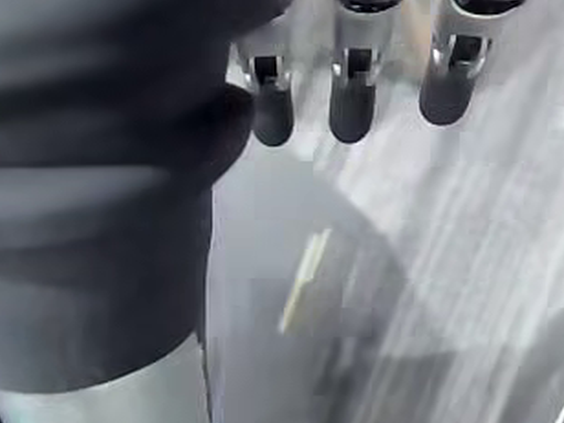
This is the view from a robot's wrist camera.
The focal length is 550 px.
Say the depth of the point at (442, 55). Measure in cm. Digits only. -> 13.1
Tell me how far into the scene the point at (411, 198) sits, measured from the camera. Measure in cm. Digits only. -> 61.7
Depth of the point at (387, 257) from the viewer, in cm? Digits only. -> 60.9
